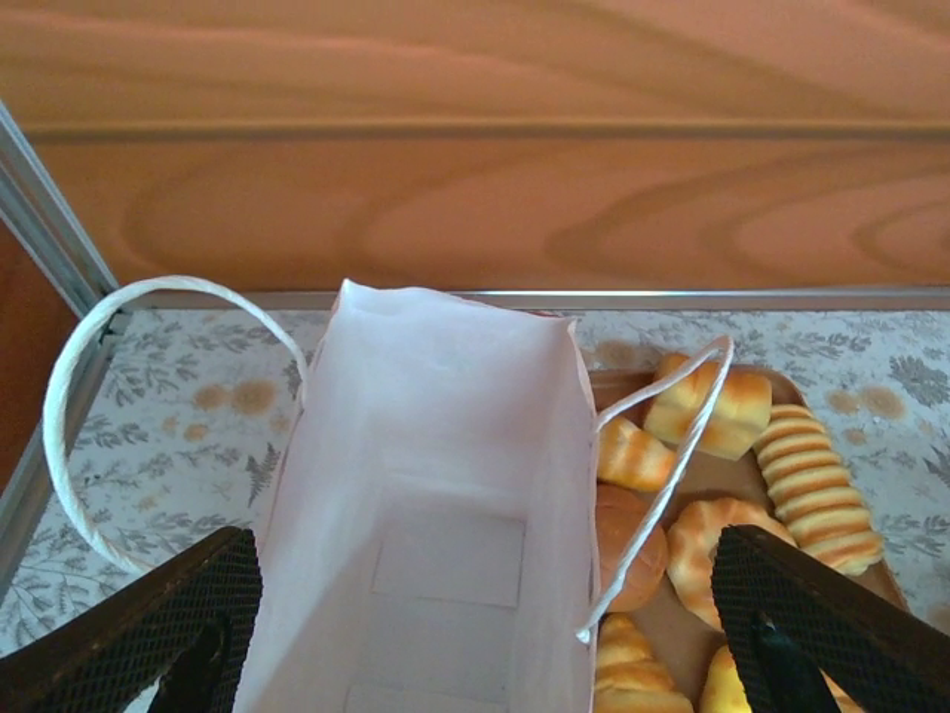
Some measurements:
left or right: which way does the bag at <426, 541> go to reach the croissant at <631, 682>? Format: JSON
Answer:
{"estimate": "right"}
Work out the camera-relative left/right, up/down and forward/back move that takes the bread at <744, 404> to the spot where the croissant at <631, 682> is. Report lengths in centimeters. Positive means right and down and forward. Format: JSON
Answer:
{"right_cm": -11.7, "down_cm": 16.9, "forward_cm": -9.8}
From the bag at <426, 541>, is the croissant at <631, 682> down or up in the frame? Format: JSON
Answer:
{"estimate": "down"}
